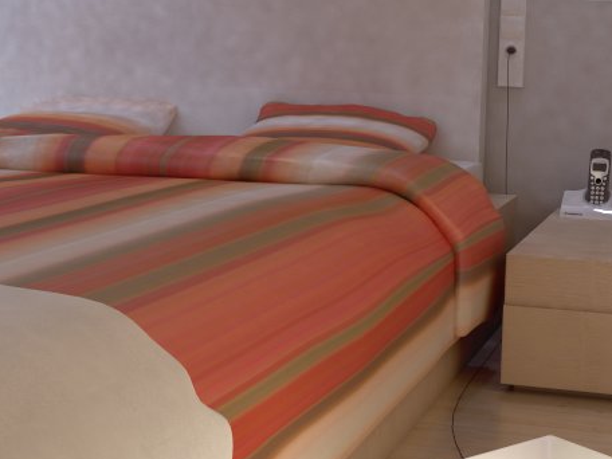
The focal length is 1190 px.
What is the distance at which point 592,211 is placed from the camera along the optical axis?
10.8 ft

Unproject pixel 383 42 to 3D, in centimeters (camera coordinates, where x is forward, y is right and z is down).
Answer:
(360, 23, -57)

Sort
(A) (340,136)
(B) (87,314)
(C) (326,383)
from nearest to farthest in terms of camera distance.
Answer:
1. (B) (87,314)
2. (C) (326,383)
3. (A) (340,136)

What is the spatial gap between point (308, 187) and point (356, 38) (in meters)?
1.13

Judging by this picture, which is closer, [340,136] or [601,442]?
[601,442]

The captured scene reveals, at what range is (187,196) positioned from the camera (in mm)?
2322

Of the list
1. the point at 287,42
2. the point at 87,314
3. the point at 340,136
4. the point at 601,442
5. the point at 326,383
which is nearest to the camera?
the point at 87,314

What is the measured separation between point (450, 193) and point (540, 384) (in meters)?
0.49

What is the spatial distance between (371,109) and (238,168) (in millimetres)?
956

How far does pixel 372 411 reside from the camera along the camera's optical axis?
6.48 feet

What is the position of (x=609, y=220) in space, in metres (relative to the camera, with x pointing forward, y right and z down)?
(3.24, 0.84, -0.02)

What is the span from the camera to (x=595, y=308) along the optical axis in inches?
105

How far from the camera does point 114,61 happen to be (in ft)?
12.8

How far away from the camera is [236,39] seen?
3760 millimetres

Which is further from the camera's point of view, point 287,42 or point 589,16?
point 287,42

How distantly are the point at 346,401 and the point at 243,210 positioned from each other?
1.63 ft

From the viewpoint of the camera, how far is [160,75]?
12.7ft

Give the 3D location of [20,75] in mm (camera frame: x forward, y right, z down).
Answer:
(4040, -927, -505)

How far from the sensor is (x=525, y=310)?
2.70m

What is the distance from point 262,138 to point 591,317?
0.89 m

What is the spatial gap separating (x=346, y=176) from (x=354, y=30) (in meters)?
1.11

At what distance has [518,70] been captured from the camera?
3.55 metres
